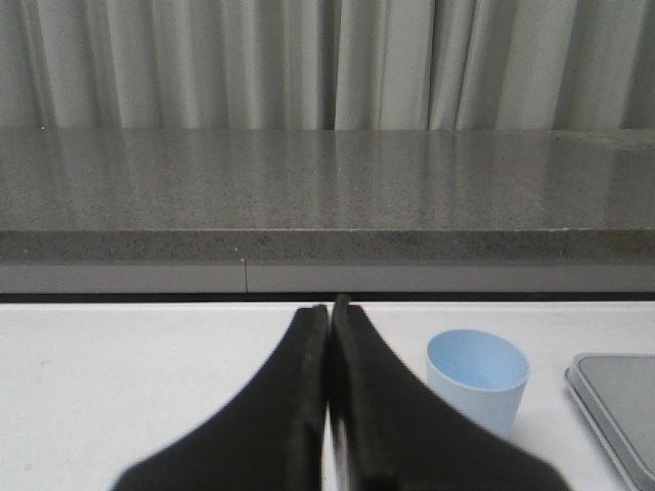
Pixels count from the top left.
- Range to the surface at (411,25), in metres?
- ~1.092 metres
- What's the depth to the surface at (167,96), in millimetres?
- ~1170 millimetres
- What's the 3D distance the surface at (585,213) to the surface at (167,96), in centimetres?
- ~92.3 centimetres
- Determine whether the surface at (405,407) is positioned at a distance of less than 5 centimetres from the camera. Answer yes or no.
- no
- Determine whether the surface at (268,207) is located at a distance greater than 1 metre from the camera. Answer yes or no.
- no
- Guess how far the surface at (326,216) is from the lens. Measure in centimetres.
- ~62.5 centimetres
